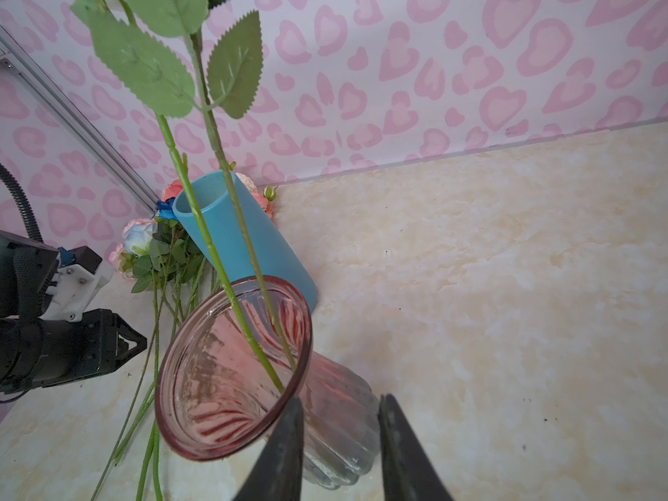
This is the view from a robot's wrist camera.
* **pixel [375, 416] camera range:** 276 mm.
* **distance from pixel [431, 106] to pixel [663, 291]:** 405 mm.
* **pixel [663, 291] depth:** 296 mm.
* **pixel [397, 231] z-depth:** 467 mm.
